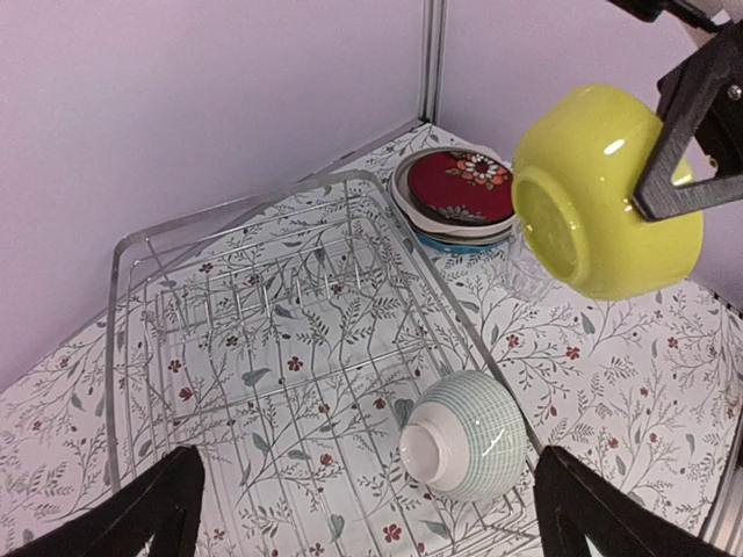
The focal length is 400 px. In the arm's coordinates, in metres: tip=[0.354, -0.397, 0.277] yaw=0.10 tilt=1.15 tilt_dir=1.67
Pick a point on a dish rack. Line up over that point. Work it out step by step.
Dish rack: pixel (280, 339)
Where the gripper would land: (369, 530)
Gap right in the picture ≈ -0.099 m
Gap up in the picture ≈ 0.201 m
Picture right, in the arm's axes = (cos(yaw), sin(yaw)) = (cos(0.10), sin(0.10)) = (0.995, 0.100)
Picture up, in the arm's axes = (-sin(yaw), cos(yaw)) = (-0.100, 0.995)
Move = gap right × picture right + gap up × picture up = -0.099 × (0.995, 0.100) + 0.201 × (-0.100, 0.995) = (-0.119, 0.190) m
Target = tip + move = (0.354, -0.397) + (-0.119, 0.190) = (0.235, -0.207) m
Distance to move = √((-0.119)² + 0.190²) = 0.224 m
Lined up already (within 0.02 m)? 0.224 ≥ 0.02, so no
